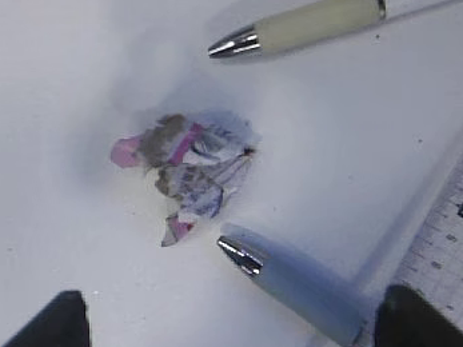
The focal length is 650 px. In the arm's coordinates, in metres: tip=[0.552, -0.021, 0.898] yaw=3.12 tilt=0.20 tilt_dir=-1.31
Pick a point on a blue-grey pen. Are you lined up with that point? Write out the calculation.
Blue-grey pen: at (291, 282)
Going straight down, the gripper lands at: (237, 186)
Offset right in the picture ≈ 0.018 m
Offset up in the picture ≈ -0.033 m
Picture right, in the arm's axes = (cos(yaw), sin(yaw)) = (cos(3.12), sin(3.12)) = (-1.000, 0.022)
Picture up, in the arm's axes = (-sin(yaw), cos(yaw)) = (-0.022, -1.000)
Move = offset right * picture right + offset up * picture up = 0.018 * (-1.000, 0.022) + (-0.033) * (-0.022, -1.000) = (-0.017, 0.033) m
New position = tip + move = (0.552, -0.021) + (-0.017, 0.033) = (0.535, 0.012) m
Distance to move = sqrt((-0.017)^2 + 0.033^2) = 0.037 m
Lined up (within 0.02 m)? 0.037 >= 0.02, so no
